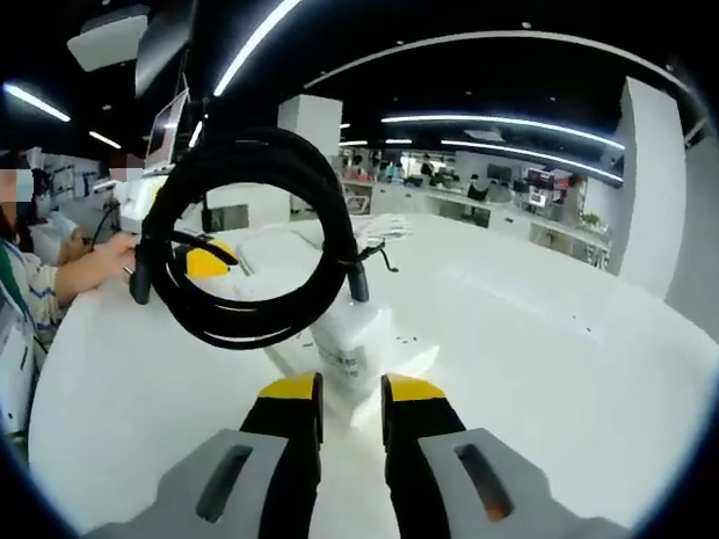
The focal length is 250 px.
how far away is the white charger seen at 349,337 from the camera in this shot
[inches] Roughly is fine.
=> 4 inches.
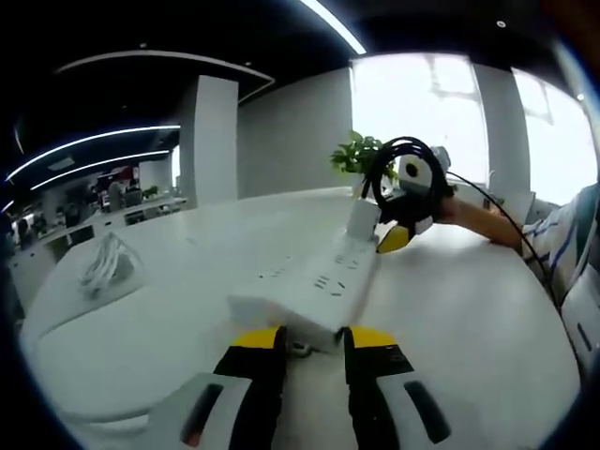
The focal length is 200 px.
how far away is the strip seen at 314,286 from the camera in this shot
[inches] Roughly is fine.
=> 5 inches.
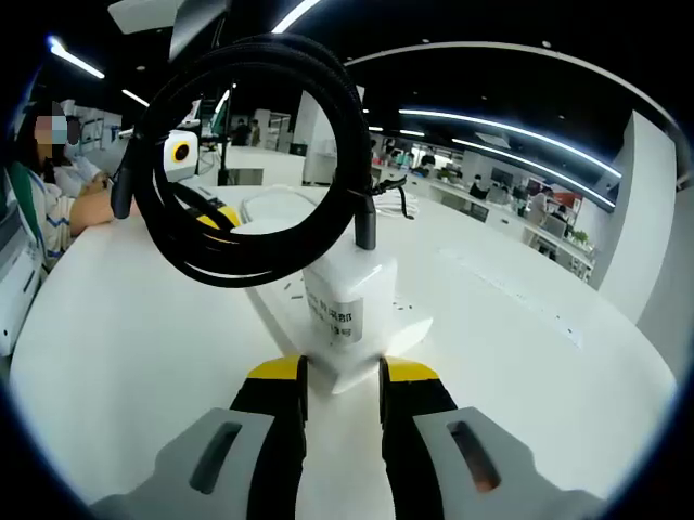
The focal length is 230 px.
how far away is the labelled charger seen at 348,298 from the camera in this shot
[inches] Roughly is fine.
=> 4 inches.
